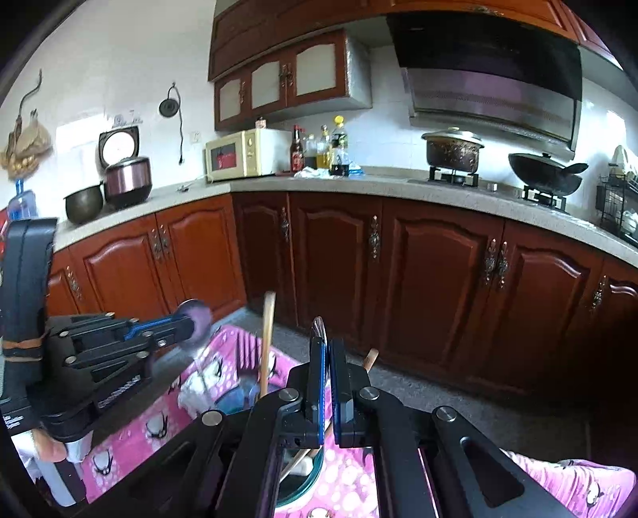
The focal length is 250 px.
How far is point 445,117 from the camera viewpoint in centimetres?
87.4

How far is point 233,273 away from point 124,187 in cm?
75.7

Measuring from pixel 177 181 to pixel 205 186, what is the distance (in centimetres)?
44.4

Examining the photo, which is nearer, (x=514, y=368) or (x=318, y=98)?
(x=514, y=368)

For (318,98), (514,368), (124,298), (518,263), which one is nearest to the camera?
(518,263)

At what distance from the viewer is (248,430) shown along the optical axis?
6.1cm

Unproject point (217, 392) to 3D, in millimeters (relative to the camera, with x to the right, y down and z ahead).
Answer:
(-165, 172, 336)

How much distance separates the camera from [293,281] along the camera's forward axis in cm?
114.1

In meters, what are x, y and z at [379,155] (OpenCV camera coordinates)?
(0.318, -0.703, 1.196)

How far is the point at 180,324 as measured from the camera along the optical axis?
166 mm

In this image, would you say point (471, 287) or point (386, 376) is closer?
point (471, 287)

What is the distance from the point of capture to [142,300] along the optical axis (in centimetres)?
87.6

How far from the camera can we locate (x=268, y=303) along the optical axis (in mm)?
206

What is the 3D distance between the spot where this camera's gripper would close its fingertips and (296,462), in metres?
0.099

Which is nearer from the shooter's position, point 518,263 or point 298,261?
point 518,263

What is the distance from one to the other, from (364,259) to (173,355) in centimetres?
106.7

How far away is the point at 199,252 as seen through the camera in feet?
3.557

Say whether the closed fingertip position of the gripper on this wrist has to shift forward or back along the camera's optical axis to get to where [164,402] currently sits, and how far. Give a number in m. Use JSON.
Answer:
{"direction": "forward", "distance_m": 0.193}

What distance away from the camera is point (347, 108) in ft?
3.668

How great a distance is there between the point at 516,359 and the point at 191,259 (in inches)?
56.72

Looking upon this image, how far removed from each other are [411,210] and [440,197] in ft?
0.362

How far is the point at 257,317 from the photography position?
1.422 m

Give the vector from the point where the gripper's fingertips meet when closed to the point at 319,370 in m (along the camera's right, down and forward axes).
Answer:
(-0.002, -0.003, -0.038)

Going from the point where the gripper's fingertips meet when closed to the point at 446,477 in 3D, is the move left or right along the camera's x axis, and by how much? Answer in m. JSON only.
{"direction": "right", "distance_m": 0.032}

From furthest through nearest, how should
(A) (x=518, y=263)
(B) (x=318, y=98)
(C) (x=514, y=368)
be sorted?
(B) (x=318, y=98) → (C) (x=514, y=368) → (A) (x=518, y=263)

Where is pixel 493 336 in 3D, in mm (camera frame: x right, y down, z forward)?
(598, 186, 691)

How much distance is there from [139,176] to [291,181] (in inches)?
27.34
